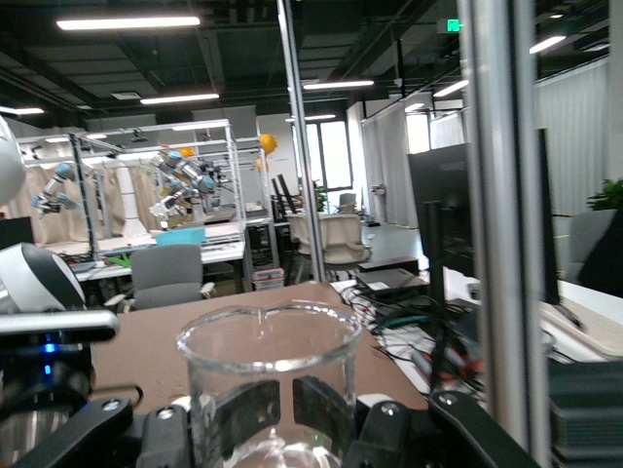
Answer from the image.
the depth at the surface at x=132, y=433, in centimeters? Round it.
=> 10 centimeters.
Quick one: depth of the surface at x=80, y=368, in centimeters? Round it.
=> 23 centimeters.
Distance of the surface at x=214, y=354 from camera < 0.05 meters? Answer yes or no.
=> No.
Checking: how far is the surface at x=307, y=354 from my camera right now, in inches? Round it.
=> 5 inches.
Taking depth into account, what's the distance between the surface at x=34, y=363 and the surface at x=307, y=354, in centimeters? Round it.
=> 18 centimeters.
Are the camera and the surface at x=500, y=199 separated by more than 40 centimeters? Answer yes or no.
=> No.
